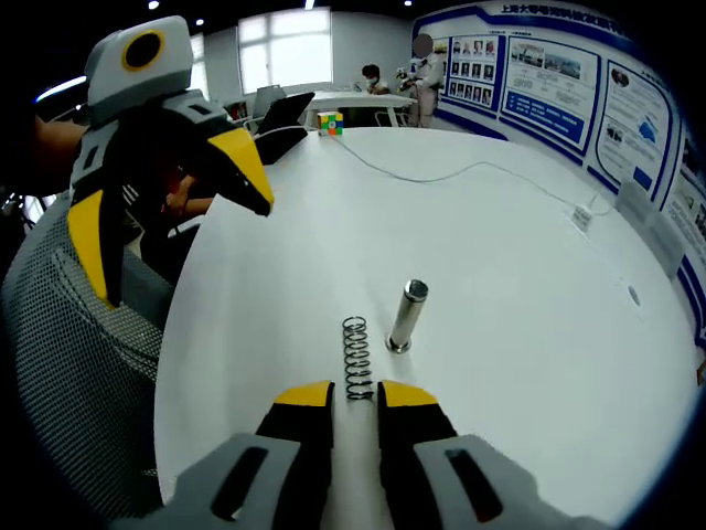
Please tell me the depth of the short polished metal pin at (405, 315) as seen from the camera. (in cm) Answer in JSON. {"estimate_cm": 11.2}
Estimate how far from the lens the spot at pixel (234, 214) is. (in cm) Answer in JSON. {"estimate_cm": 25.5}
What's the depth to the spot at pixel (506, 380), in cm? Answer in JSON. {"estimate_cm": 12.2}
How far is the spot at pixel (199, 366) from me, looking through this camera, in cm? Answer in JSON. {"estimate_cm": 12.7}
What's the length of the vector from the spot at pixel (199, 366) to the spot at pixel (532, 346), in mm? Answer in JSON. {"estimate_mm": 249}
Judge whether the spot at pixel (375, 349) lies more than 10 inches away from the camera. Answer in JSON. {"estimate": false}
